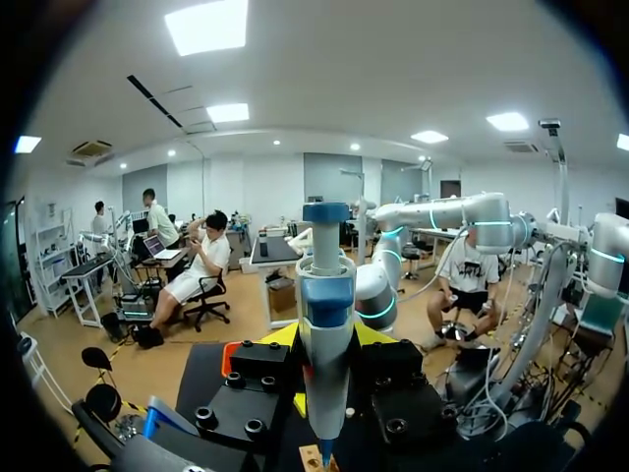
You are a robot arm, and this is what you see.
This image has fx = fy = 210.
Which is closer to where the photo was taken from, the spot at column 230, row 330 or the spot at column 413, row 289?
Of the spot at column 230, row 330 and the spot at column 413, row 289, the shallower in depth is the spot at column 230, row 330.
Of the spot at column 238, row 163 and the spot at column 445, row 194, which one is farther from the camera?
Between the spot at column 445, row 194 and the spot at column 238, row 163, the greater distance from the camera belongs to the spot at column 445, row 194.
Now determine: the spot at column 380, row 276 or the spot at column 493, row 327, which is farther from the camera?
Of the spot at column 380, row 276 and the spot at column 493, row 327, the one farther from the camera is the spot at column 493, row 327.
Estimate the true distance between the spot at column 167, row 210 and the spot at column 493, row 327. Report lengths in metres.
Going straight from the spot at column 167, row 210 to the spot at column 493, row 327 covers 6.43 m.
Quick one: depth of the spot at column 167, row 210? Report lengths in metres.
From where the picture was taken, the spot at column 167, row 210 is about 4.21 m away.
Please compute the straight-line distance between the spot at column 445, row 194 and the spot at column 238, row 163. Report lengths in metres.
The distance of the spot at column 445, row 194 from the spot at column 238, row 163 is about 6.40 m.
